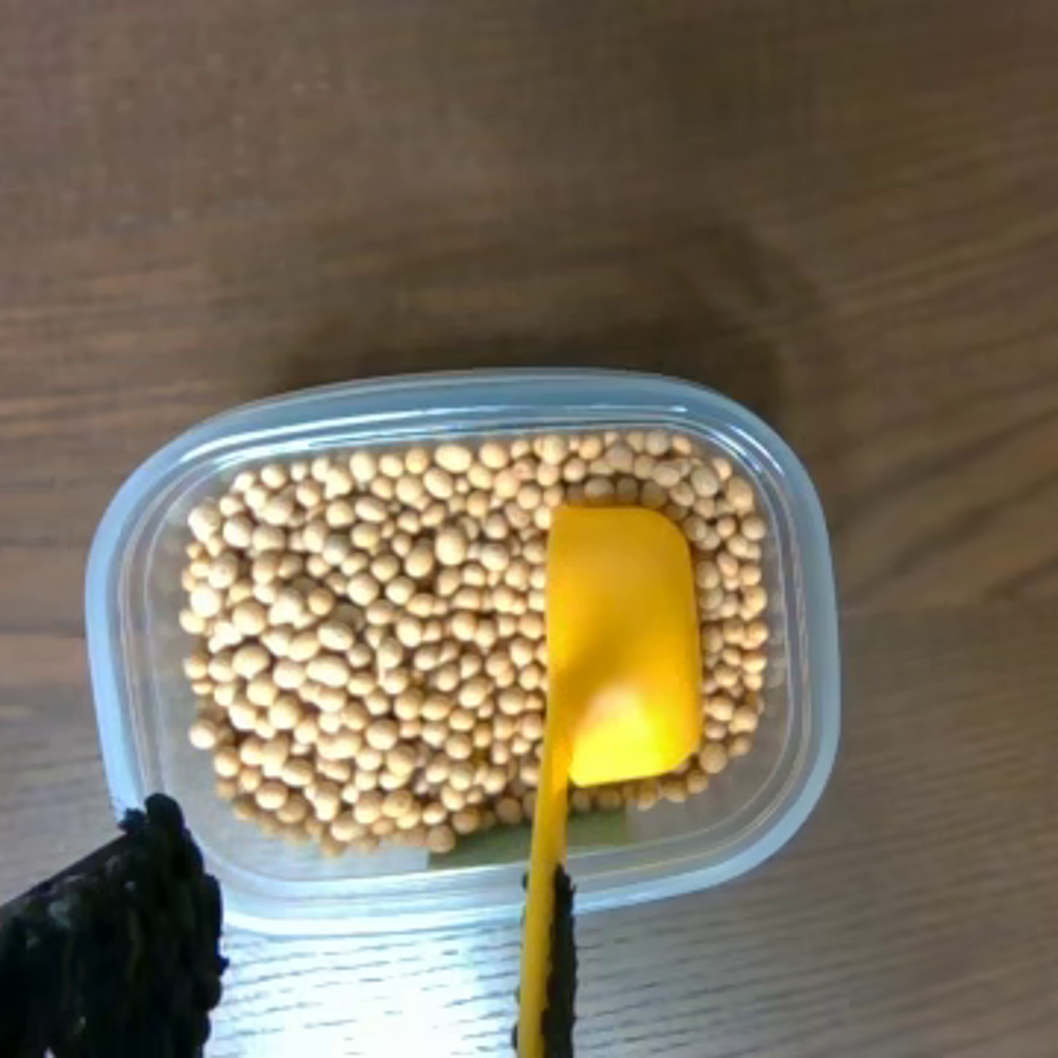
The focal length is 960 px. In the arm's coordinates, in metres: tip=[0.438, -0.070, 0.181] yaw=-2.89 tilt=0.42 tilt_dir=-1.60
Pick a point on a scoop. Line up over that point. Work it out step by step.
Scoop: pixel (618, 589)
Spot straight below the gripper: (588, 670)
Gap right in the image ≈ 0.006 m
Gap up in the image ≈ 0.017 m
Image right, in the arm's axes = (cos(yaw), sin(yaw)) = (cos(-2.89), sin(-2.89)) = (-0.969, -0.249)
Image up, in the arm's axes = (-sin(yaw), cos(yaw)) = (0.249, -0.969)
Move = gap right × image right + gap up × image up = 0.006 × (-0.969, -0.249) + 0.017 × (0.249, -0.969) = (-0.002, -0.018) m
Target = tip + move = (0.438, -0.070) + (-0.002, -0.018) = (0.436, -0.088) m
Length of the move = √((-0.002)² + (-0.018)²) = 0.018 m
Lined up to begin with (within 0.02 m)? 0.018 < 0.02, so yes
